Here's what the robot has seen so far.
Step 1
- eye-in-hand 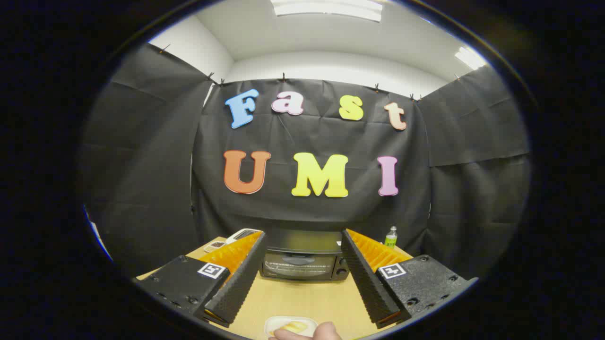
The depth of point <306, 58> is 108 cm.
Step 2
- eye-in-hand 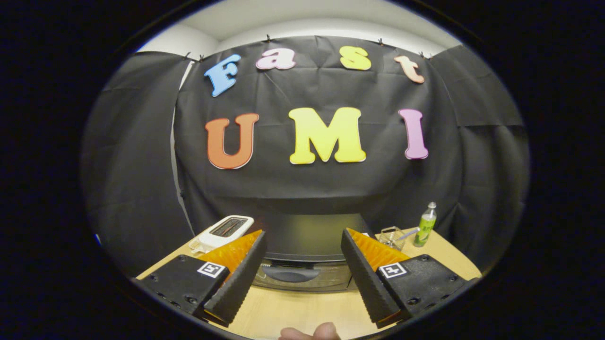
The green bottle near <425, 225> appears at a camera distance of 37 cm.
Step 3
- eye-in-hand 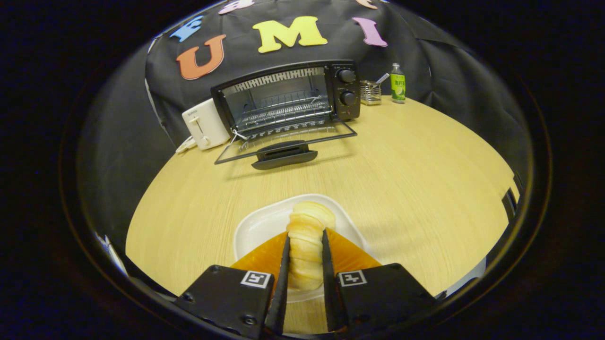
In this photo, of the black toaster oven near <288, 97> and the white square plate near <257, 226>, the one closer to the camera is the white square plate.
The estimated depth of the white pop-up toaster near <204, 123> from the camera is 33 cm.
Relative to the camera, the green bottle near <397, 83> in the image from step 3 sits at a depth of 40 cm.
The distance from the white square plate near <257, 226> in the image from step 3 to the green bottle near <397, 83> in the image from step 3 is 67 cm.
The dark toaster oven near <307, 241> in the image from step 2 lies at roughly 31 cm from the camera.
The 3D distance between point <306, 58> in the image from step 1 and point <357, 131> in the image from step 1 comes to 104 cm.
